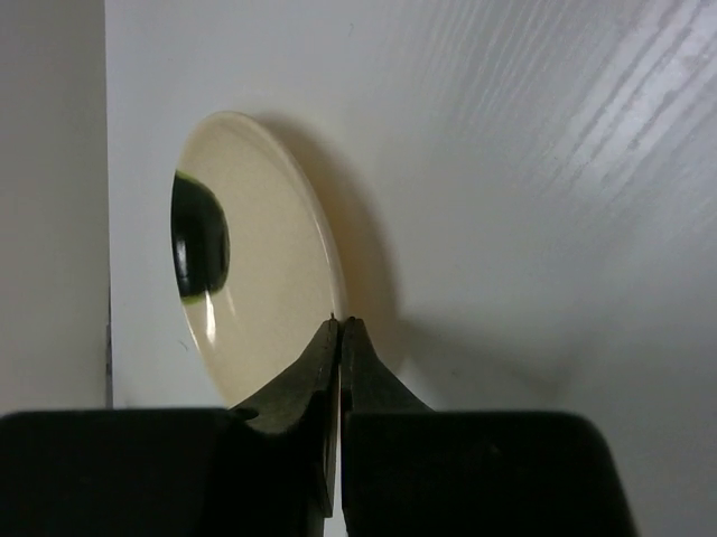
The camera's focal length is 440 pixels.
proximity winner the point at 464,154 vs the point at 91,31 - the point at 464,154
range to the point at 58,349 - 52 cm
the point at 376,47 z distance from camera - 15 cm
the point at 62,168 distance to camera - 39 cm
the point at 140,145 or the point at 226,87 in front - the point at 226,87
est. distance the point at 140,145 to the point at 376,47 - 24 cm
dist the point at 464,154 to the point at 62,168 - 40 cm
